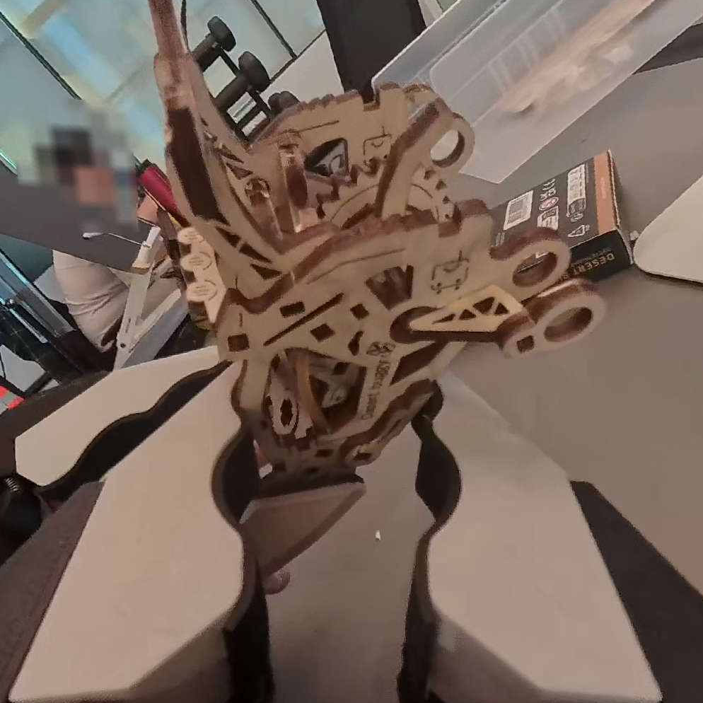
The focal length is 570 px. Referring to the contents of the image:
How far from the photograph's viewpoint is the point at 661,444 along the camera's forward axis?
0.665ft

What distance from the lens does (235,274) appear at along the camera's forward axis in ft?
0.303

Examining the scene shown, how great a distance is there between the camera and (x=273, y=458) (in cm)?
12.5

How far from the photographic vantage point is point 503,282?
0.100 m

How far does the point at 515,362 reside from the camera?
292mm

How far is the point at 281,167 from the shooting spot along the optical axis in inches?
4.42

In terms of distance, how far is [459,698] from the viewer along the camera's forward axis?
68 mm

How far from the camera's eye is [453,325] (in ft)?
0.322
